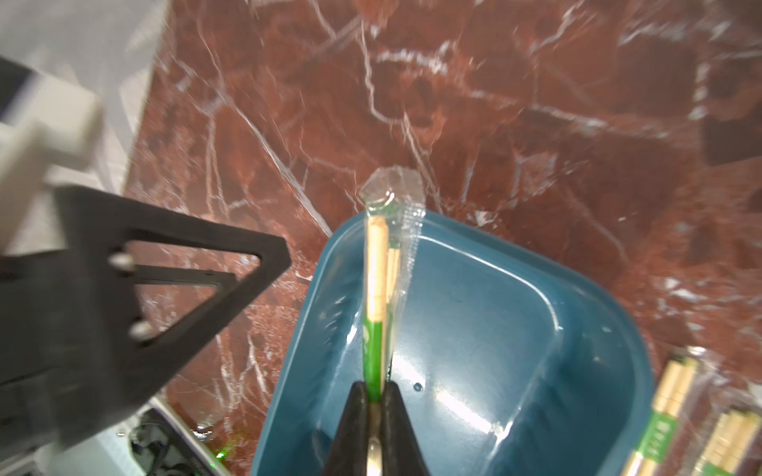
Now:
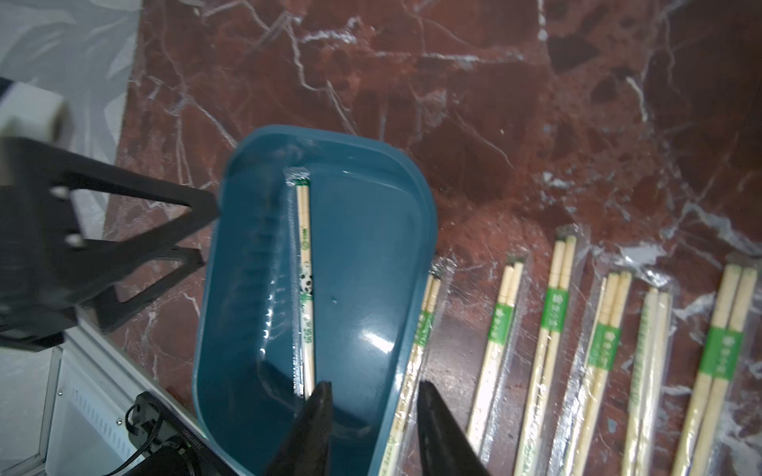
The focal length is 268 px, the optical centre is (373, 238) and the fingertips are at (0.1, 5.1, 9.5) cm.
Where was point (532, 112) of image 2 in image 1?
[666, 204]
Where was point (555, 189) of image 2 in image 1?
[679, 299]
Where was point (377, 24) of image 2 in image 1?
[477, 57]
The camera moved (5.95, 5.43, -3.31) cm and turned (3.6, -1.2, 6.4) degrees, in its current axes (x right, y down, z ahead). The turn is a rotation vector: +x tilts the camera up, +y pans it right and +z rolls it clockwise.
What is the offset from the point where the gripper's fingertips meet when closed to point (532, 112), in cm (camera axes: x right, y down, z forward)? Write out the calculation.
In image 1: (666, 204)
Lens distortion: small
With the camera's turn undone = (666, 204) rotated by (-3.6, 1.2, -6.4) degrees = (671, 187)
Parallax in x = 671 - 532 = 139 px
Pixels from centre = 671 - 373 = 298 px
Depth = (focal length · move right - pixels from centre · move ahead) / parallax = (268 · 5.95 - 298 · (-3.31)) / 139 = (1594.6 - (-986.38)) / 139 = 2580.98 / 139 = 18.6 cm
Right of the camera ≈ 11.1 cm
Down from the camera ≈ -8.2 cm
Offset = (right, down, depth) - fingertips = (11.1, -8.2, 18.6) - (0.1, 5.1, 9.5) = (11.0, -13.3, 9.1) cm
Between the fingers? no
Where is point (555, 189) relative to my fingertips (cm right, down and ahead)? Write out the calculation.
In image 1: (679, 299)
Lens distortion: small
With the camera's turn undone = (679, 299) rotated by (-3.6, 1.2, -6.4) degrees = (702, 282)
Parallax in x = 702 - 555 = 147 px
Pixels from centre = 702 - 373 = 329 px
Depth = (focal length · move right - pixels from centre · move ahead) / parallax = (268 · 5.95 - 329 · (-3.31)) / 147 = (1594.6 - (-1088.99)) / 147 = 2683.59 / 147 = 18.3 cm
Right of the camera = (x - centre x) · depth / focal length = (555 - 373) · 18.3 / 268 = 12.4 cm
Down from the camera = (y - centre y) · depth / focal length = (189 - 238) · 18.3 / 268 = -3.3 cm
Offset = (right, down, depth) - fingertips = (12.4, -3.3, 18.3) - (0.1, 5.1, 9.5) = (12.3, -8.4, 8.8) cm
Between the fingers? no
